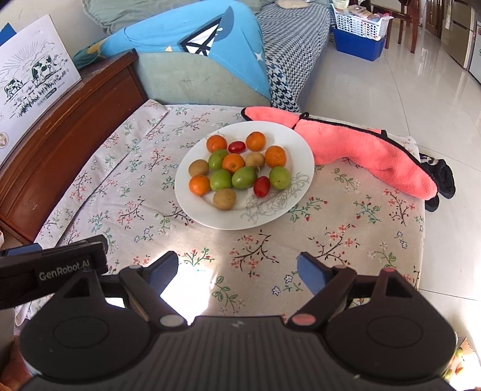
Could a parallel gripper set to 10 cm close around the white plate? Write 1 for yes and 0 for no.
0
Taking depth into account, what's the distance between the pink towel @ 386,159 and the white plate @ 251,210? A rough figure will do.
21 cm
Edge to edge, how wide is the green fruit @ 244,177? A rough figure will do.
3 cm
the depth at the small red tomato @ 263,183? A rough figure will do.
28 cm
